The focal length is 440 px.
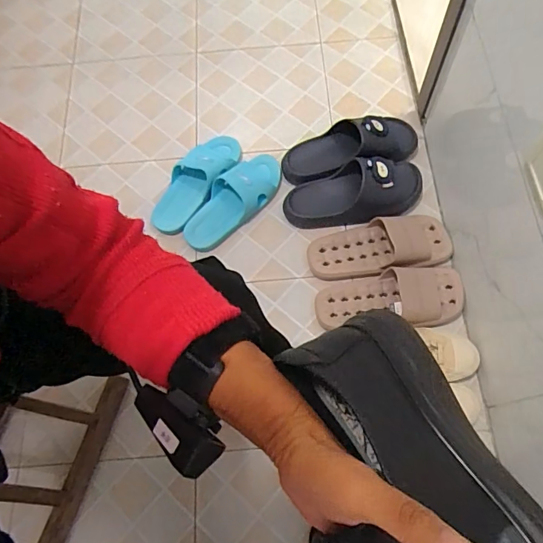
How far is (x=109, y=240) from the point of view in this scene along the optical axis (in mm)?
310

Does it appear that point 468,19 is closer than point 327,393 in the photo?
No

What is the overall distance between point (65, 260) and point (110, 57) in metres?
1.114

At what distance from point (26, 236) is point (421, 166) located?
82.2 cm

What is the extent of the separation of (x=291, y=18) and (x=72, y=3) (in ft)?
2.060

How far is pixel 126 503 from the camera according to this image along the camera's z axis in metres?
0.733

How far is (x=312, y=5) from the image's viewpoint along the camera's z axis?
3.729ft

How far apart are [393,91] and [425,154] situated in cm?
18.1

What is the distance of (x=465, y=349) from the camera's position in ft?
2.397

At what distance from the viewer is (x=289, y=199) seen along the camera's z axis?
0.901m

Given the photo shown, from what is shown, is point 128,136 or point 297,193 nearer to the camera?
point 297,193

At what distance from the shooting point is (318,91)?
1.039 meters

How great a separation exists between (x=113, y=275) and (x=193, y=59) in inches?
39.84

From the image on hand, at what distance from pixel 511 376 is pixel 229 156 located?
27.25 inches

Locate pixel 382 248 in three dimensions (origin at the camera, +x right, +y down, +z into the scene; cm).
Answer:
(21.7, -4.6, 85.1)

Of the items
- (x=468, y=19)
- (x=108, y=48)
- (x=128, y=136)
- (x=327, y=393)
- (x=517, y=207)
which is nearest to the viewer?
(x=327, y=393)

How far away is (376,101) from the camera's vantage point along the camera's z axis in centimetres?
98.0

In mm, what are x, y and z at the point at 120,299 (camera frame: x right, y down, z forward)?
(-104, 19, 305)

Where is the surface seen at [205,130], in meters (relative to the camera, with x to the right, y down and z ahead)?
(-0.152, -0.324, 1.021)

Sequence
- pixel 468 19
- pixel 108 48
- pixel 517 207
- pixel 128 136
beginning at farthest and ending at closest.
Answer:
pixel 108 48
pixel 128 136
pixel 517 207
pixel 468 19

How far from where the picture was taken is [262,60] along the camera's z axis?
1.086 meters

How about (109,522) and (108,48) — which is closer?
(109,522)

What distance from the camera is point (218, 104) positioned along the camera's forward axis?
1.070m
